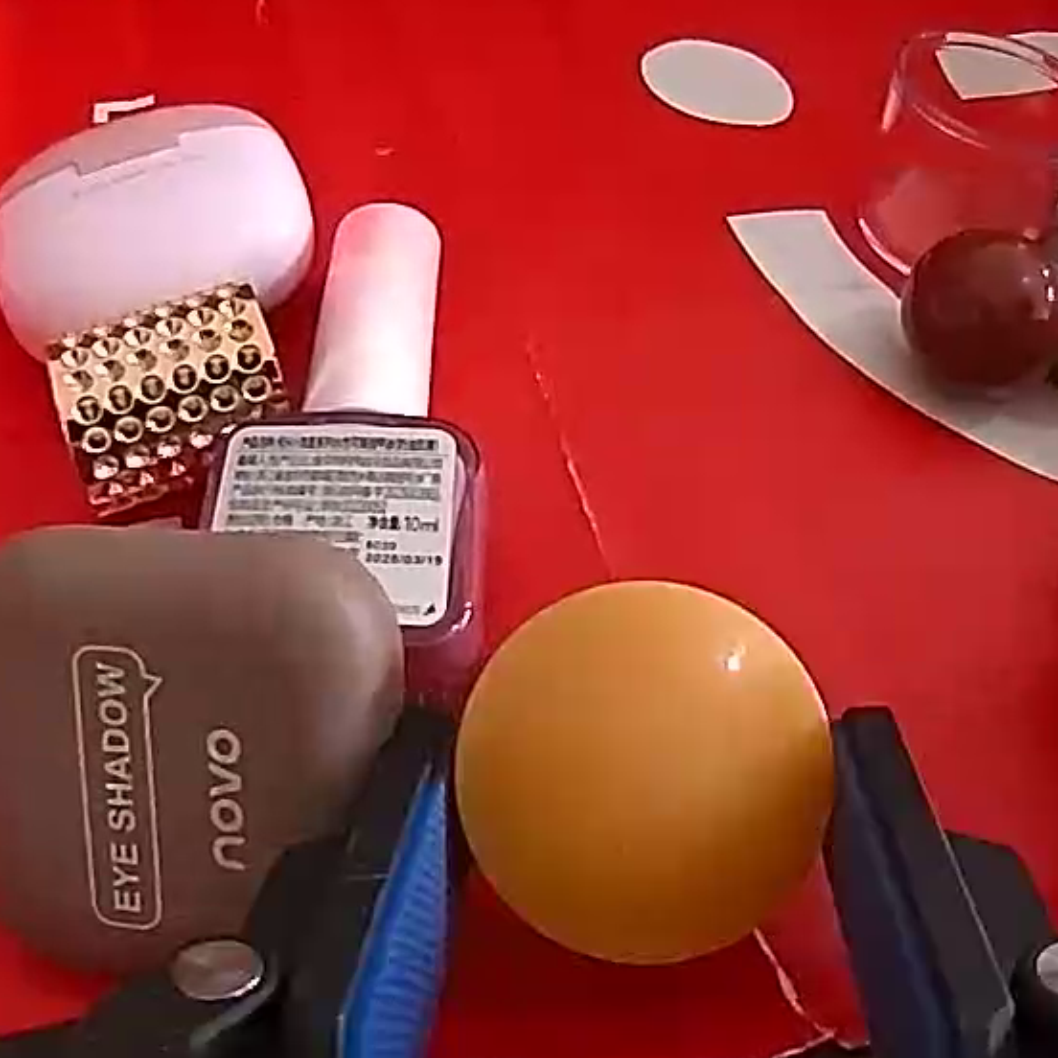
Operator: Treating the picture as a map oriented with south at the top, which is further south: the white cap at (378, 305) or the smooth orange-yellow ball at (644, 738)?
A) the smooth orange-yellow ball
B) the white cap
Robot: B
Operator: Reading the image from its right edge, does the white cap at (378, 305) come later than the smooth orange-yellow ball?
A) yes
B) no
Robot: A
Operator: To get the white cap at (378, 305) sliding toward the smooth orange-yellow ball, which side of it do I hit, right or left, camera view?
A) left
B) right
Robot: A
